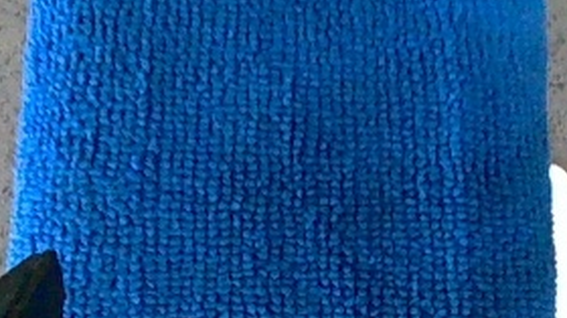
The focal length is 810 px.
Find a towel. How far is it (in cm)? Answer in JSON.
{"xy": [286, 124], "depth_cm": 13.6}
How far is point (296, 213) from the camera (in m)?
0.132
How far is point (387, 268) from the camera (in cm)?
13.0
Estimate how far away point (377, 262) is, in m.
0.130
